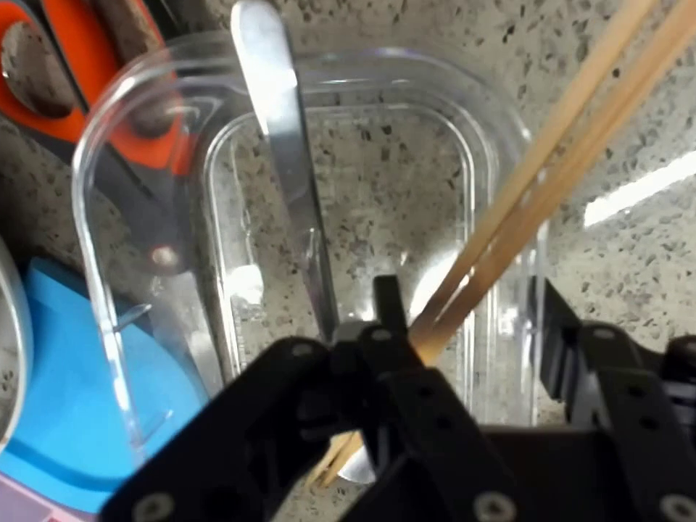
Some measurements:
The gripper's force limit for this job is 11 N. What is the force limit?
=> The gripper's force limit is 11 N.
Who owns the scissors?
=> I can't tell who owns them from a photo.
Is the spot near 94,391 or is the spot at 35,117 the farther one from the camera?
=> the spot near 94,391
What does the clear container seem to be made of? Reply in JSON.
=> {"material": "clear plastic"}
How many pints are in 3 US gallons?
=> There are 24 US pints in 3 US gallons.
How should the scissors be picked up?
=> Keep the blades closed and grip them by the handles, away from the sharp edges.
